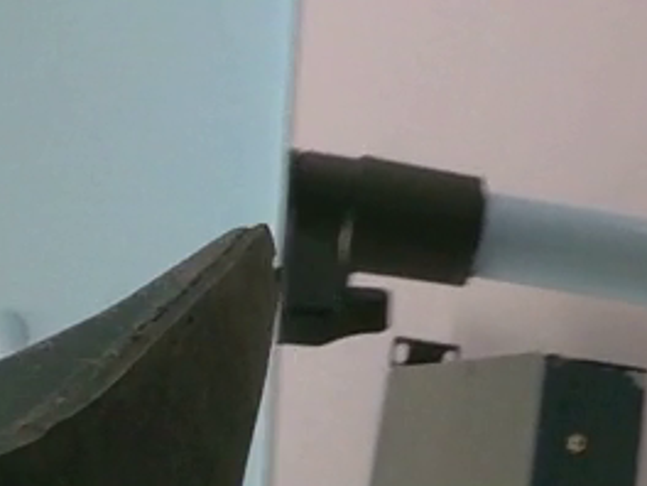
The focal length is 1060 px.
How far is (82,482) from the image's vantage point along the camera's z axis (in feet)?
0.294

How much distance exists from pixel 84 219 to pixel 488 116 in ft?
1.734

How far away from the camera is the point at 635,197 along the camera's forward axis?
2.326 feet

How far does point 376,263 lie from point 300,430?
1.514ft

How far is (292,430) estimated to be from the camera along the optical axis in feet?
2.198

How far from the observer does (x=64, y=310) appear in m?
0.200

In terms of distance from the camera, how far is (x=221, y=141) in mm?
195

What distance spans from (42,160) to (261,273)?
0.226ft

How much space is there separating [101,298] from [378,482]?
0.468 metres

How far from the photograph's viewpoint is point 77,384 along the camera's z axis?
0.096m

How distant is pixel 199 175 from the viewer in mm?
196

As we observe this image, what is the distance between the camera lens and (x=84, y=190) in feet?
0.647

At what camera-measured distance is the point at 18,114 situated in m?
0.196

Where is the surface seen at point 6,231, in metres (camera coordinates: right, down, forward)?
(-0.055, -0.003, 0.199)

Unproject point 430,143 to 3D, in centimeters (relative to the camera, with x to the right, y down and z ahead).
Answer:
(7.1, -6.6, 69.4)

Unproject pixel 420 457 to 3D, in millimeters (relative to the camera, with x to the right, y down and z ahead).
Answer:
(51, 108, 552)

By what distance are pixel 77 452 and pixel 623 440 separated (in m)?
0.332
